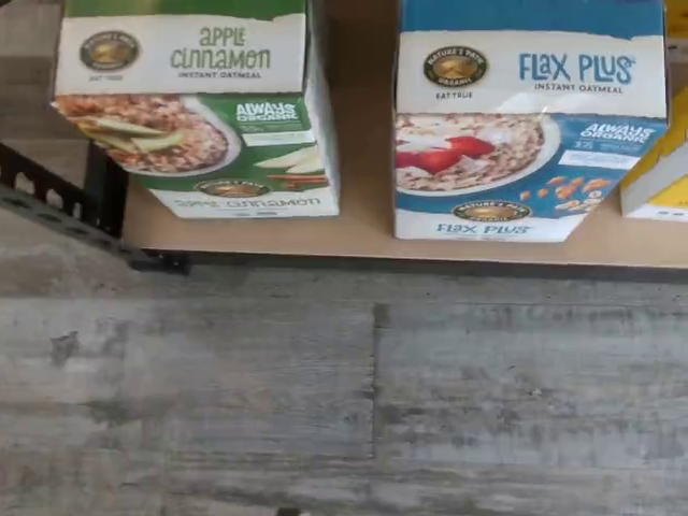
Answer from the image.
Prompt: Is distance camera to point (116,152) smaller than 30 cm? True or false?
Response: False

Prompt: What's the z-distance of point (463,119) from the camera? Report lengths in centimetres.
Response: 30.0 cm

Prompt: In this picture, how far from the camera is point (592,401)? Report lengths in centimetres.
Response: 54.2 cm

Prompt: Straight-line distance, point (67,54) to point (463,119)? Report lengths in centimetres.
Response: 19.5 cm

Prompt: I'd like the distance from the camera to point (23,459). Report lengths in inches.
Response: 22.6 in

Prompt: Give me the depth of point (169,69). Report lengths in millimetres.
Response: 314 mm

